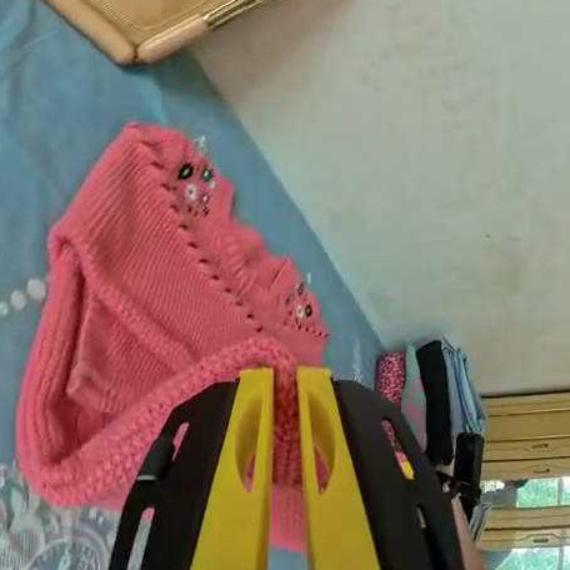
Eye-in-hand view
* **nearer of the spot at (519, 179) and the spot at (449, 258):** The spot at (519, 179).
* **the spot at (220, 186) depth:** 56.3 cm.
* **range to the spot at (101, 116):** 39.6 cm.
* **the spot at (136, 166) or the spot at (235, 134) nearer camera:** The spot at (136, 166).
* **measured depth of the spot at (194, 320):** 43.1 cm.
